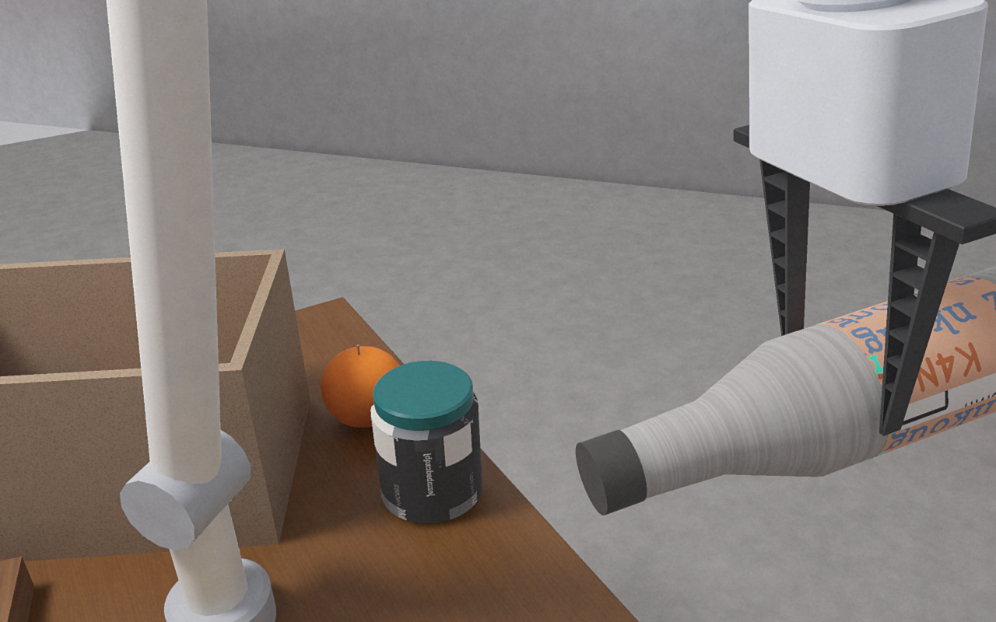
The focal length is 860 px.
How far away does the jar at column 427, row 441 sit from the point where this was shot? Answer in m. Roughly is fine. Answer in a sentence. Seen from the camera, the jar at column 427, row 441 lies at a depth of 0.67 metres.
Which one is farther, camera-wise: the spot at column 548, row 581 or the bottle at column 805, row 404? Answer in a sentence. From the camera's viewpoint, the farther of the spot at column 548, row 581 and the bottle at column 805, row 404 is the spot at column 548, row 581.
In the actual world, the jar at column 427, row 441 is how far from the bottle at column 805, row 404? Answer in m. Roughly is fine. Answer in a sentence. The distance from the jar at column 427, row 441 to the bottle at column 805, row 404 is 0.38 metres.
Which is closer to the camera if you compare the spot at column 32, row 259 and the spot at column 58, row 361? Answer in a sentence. Of the spot at column 32, row 259 and the spot at column 58, row 361, nearest the camera position is the spot at column 58, row 361.
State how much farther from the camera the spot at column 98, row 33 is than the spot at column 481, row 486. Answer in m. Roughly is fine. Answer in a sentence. The distance from the camera to the spot at column 98, row 33 exceeds that to the spot at column 481, row 486 by 3.60 metres.
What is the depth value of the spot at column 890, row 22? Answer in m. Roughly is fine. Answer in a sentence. The depth at the spot at column 890, row 22 is 0.26 metres.
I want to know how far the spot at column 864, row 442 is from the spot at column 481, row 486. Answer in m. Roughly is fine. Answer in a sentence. In the real scene, the spot at column 864, row 442 and the spot at column 481, row 486 are separated by 0.44 metres, point to point.
